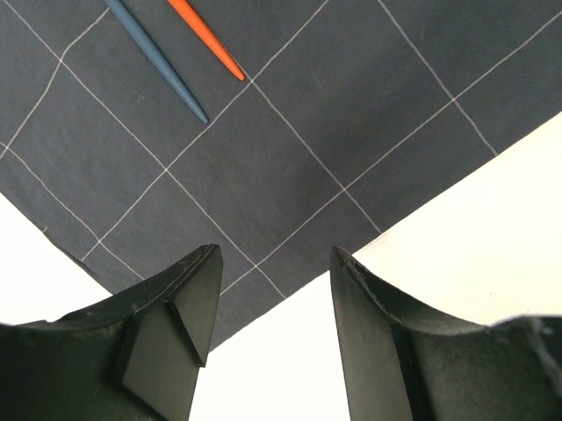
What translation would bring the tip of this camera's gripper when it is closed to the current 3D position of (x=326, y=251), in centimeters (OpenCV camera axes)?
(3.5, 1.1, 10.1)

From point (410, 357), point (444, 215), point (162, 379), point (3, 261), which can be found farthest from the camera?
point (3, 261)

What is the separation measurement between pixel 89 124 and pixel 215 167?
0.10 m

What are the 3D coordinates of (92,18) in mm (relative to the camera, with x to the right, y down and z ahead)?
(-126, -128, 222)

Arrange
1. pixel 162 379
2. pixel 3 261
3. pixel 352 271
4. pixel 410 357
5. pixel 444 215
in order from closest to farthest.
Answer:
pixel 410 357, pixel 162 379, pixel 352 271, pixel 444 215, pixel 3 261

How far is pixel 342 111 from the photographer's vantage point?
0.22 m

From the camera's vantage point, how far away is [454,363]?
43 millimetres

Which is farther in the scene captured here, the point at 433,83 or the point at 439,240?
the point at 439,240

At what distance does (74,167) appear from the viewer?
0.844 feet

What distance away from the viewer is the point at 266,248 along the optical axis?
255 millimetres

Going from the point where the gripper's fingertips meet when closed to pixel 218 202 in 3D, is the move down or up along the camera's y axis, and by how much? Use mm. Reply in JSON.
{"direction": "up", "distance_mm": 25}

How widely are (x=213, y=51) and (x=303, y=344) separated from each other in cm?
22.8

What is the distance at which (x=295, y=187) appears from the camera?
0.24 meters

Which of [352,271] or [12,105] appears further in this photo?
[12,105]

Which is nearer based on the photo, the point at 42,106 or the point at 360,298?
the point at 360,298

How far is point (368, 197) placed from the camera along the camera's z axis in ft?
0.77

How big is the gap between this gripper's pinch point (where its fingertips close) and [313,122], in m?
0.11

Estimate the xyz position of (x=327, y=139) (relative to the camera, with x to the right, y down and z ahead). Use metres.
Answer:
(0.028, -0.049, 0.227)

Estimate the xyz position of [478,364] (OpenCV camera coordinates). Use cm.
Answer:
(2.2, 1.7, 3.8)

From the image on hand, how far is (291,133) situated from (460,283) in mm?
161

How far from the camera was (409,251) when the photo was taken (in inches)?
9.57

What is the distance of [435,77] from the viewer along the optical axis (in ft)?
0.68

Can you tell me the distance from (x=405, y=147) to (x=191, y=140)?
0.14 m

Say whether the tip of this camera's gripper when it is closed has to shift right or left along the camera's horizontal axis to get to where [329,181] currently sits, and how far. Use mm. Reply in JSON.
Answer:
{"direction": "right", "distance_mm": 35}

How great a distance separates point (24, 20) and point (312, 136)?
0.682 feet

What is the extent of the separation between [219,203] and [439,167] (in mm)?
152

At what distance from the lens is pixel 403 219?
0.24 metres
